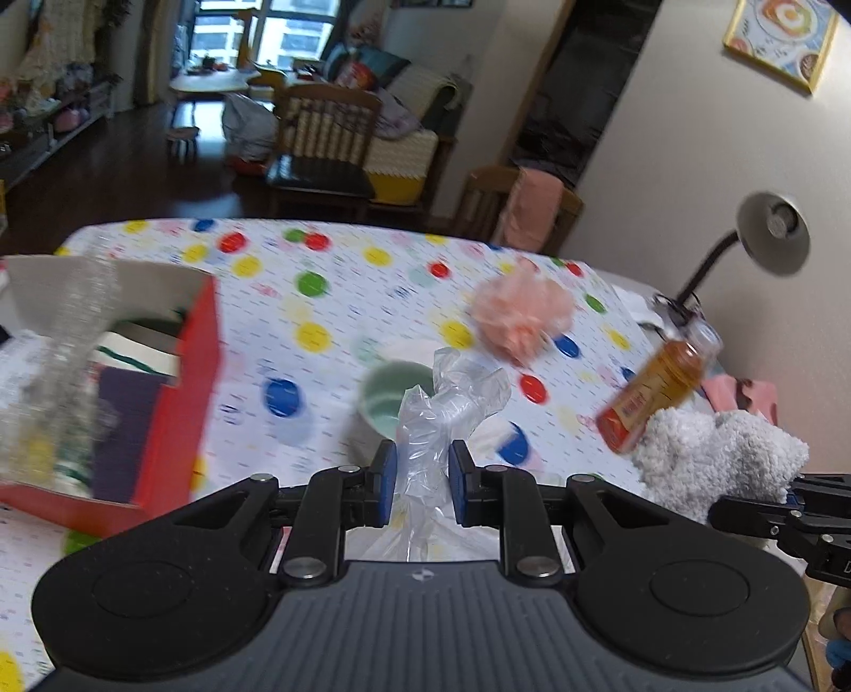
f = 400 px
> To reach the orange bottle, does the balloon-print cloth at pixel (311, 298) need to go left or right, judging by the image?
right
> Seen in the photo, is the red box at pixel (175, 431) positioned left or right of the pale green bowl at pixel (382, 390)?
left
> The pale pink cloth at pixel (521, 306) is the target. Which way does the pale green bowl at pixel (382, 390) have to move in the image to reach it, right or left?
right
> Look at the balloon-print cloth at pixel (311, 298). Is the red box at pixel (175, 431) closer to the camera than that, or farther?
closer
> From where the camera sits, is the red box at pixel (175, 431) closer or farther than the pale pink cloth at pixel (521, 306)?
closer
